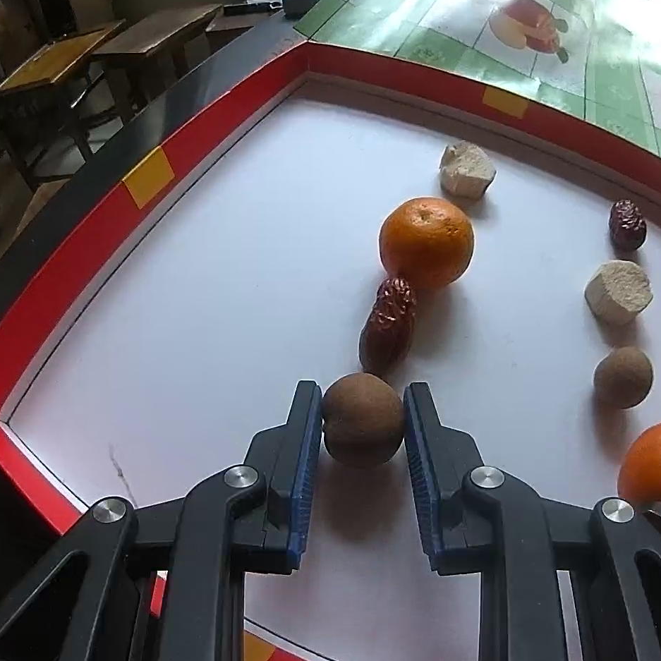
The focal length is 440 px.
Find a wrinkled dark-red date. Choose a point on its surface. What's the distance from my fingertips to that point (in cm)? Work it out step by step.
Where the fingertips would meet: at (359, 407), depth ≈ 13.1 cm
Wrinkled dark-red date: at (389, 324), depth ≈ 13.4 cm
Forward = object depth − fingertip depth = 13.4 − 13.1 = 0.3 cm
Right of the fingertips ≈ 0.9 cm
Down from the fingertips ≈ -2.6 cm
Distance = √(forward² + right² + down²) = √(0.3² + 0.9² + (-2.6)²) = 2.8 cm
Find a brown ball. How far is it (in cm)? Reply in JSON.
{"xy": [364, 426], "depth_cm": 10.9}
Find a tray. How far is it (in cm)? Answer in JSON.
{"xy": [70, 271], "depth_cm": 14.5}
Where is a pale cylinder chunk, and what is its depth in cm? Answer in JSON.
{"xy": [618, 292], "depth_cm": 15.1}
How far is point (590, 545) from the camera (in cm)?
6.2
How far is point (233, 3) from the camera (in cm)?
103.0
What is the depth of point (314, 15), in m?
0.279
